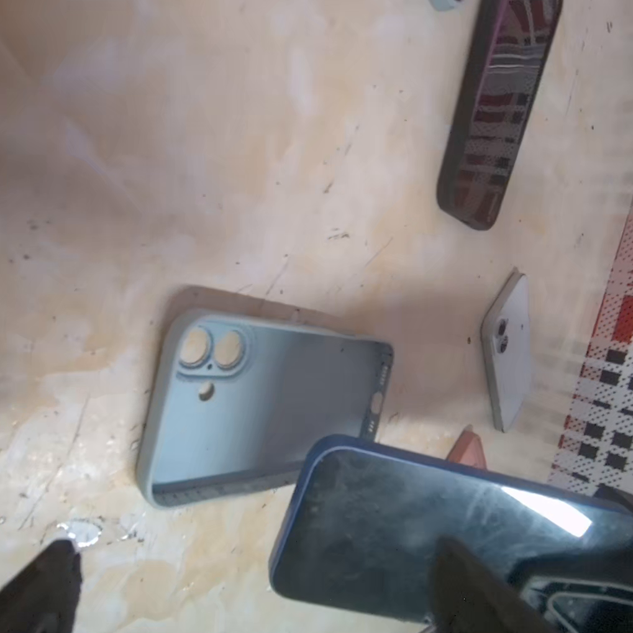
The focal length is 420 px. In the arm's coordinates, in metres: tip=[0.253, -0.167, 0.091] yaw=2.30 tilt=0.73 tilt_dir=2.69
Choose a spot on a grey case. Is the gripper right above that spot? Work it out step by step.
Grey case: pixel (235, 423)
Spot straight below the gripper: (114, 439)
Gap right in the picture ≈ 0.054 m
Gap up in the picture ≈ -0.010 m, ignoring height (the point only appears above the landing spot because of the viewpoint)
Picture right, in the arm's axes = (cos(yaw), sin(yaw)) = (cos(2.30), sin(2.30)) = (-0.666, 0.746)
Picture up, in the arm's axes = (-sin(yaw), cos(yaw)) = (-0.746, -0.666)
Move = gap right × picture right + gap up × picture up = 0.054 × (-0.666, 0.746) + (-0.010) × (-0.746, -0.666) = (-0.029, 0.047) m
New position = tip + move = (0.253, -0.167) + (-0.029, 0.047) = (0.224, -0.120) m
Length of the move = √((-0.029)² + 0.047²) = 0.055 m
Lined up (within 0.02 m)? 0.055 ≥ 0.02, so no
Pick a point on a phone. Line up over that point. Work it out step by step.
Phone: pixel (379, 500)
Spot straight below the gripper: (114, 439)
Gap right in the picture ≈ 0.078 m
Gap up in the picture ≈ -0.025 m
Picture right, in the arm's axes = (cos(yaw), sin(yaw)) = (cos(2.30), sin(2.30)) = (-0.666, 0.746)
Picture up, in the arm's axes = (-sin(yaw), cos(yaw)) = (-0.746, -0.666)
Move = gap right × picture right + gap up × picture up = 0.078 × (-0.666, 0.746) + (-0.025) × (-0.746, -0.666) = (-0.033, 0.075) m
New position = tip + move = (0.253, -0.167) + (-0.033, 0.075) = (0.220, -0.092) m
Length of the move = √((-0.033)² + 0.075²) = 0.082 m
Lined up to begin with (within 0.02 m)? 0.082 ≥ 0.02, so no
